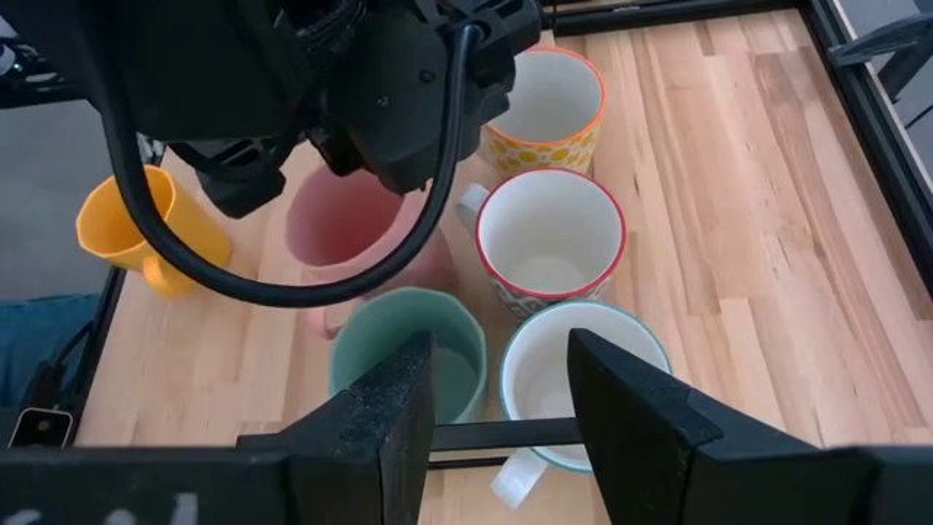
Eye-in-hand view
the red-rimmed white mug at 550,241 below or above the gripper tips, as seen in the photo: above
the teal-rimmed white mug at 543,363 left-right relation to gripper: right
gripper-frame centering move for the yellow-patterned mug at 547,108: right 5.2 cm, then up 4.2 cm
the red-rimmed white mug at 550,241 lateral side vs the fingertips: right
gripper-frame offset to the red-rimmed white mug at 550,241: right 5.4 cm, then down 5.0 cm, then forward 23.6 cm
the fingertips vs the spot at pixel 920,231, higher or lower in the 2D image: lower
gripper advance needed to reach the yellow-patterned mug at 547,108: 27.0 cm
